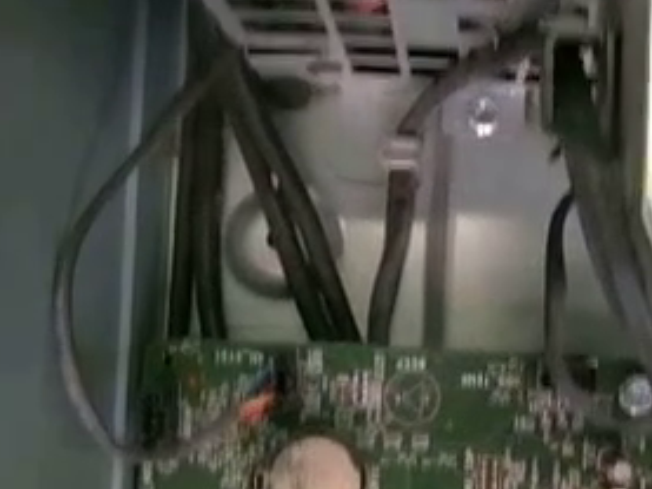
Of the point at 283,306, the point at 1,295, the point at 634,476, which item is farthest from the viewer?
the point at 283,306

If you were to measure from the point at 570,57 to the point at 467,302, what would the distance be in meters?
0.084

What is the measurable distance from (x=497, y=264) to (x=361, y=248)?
3.3 cm

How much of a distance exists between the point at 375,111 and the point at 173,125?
0.054 metres

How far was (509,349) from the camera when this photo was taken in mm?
218

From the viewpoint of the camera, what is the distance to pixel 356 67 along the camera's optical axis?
21.6 centimetres

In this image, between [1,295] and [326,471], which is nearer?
[1,295]

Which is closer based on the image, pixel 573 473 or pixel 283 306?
pixel 573 473

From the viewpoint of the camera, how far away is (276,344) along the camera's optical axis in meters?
0.213

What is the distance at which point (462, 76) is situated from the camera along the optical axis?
203mm

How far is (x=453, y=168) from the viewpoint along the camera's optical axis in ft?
0.739

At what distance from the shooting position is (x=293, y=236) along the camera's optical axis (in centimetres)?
22.4

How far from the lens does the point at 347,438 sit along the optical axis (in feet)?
0.682

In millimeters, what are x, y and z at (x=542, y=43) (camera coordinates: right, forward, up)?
(41, 177, 38)

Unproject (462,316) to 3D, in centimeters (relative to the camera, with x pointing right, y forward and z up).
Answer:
(3.3, 22.1, -1.7)

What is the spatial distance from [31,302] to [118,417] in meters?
0.046

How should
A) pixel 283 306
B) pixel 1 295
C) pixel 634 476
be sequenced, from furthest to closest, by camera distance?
pixel 283 306
pixel 634 476
pixel 1 295

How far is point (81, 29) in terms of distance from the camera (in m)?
0.186

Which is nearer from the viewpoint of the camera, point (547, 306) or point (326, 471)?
point (547, 306)

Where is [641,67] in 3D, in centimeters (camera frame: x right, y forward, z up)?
(4.5, 13.1, 2.6)

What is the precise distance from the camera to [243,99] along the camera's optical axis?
223 millimetres

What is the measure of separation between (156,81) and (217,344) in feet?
0.197

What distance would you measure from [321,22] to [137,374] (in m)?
0.086
